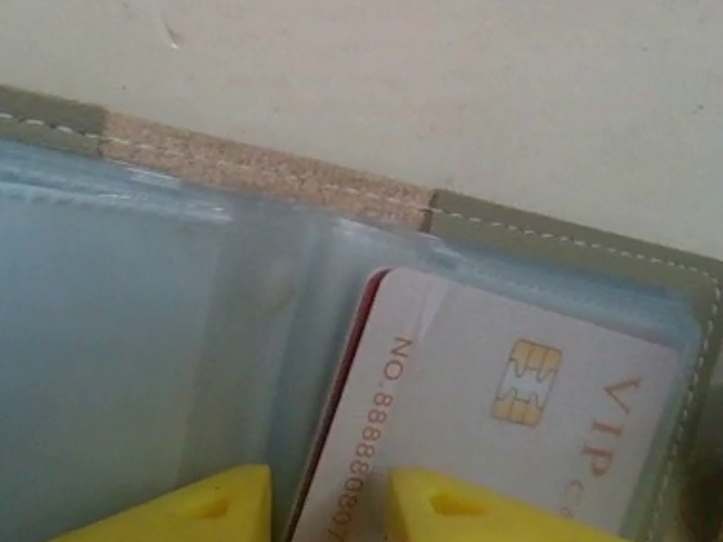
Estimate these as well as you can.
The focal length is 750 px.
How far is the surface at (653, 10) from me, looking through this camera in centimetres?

11.2 centimetres.

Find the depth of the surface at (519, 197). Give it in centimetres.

10.9 centimetres.

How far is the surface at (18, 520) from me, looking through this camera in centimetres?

8.7 centimetres.

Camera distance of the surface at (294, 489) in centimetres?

9.8 centimetres.

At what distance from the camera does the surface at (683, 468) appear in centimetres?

13.4 centimetres.

